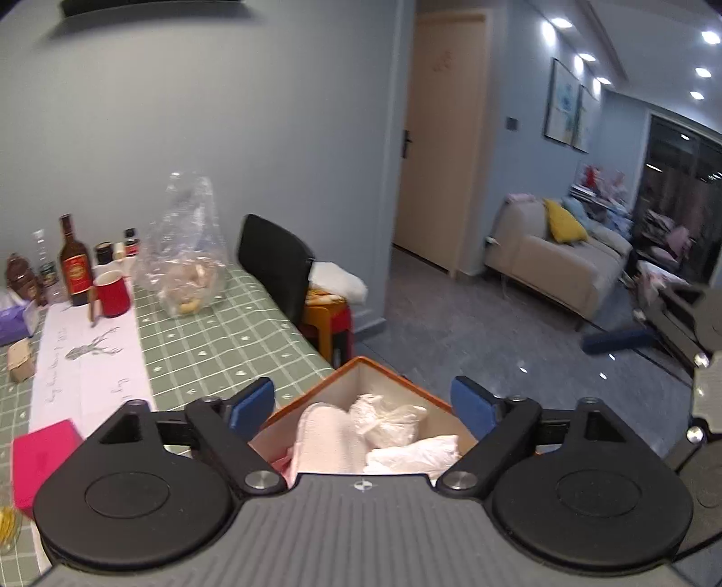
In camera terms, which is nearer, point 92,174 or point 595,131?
point 92,174

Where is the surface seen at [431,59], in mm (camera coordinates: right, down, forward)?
(542, -1924, 2126)

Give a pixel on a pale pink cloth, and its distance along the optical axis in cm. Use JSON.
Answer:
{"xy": [325, 433], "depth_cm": 37.1}

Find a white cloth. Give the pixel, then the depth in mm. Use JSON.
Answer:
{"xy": [415, 451], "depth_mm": 378}

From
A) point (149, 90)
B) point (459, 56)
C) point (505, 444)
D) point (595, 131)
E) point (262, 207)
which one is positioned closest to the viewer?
point (505, 444)

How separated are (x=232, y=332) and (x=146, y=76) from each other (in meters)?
0.81

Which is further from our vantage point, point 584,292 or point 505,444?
point 584,292

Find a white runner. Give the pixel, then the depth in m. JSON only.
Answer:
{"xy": [90, 361], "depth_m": 0.535}

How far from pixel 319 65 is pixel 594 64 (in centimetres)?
366.7

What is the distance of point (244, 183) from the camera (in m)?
1.06

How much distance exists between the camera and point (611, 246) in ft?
8.71

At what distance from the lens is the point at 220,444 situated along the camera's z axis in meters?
0.07

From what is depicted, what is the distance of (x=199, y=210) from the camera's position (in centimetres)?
88.2

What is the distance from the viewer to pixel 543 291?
223.2 cm

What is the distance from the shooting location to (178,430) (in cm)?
8.0

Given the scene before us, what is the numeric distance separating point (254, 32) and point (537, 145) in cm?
248.6

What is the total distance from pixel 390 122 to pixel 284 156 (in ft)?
1.74

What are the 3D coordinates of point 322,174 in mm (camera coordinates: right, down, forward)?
(-161, -507, 1257)

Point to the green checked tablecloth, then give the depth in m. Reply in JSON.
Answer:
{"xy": [216, 342], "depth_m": 0.642}

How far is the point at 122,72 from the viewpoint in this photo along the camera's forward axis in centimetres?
60.6

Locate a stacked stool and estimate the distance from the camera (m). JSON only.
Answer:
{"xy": [329, 316], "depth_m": 1.116}

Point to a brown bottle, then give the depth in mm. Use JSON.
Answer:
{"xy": [75, 267], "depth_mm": 646}

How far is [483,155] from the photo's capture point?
211.7 centimetres
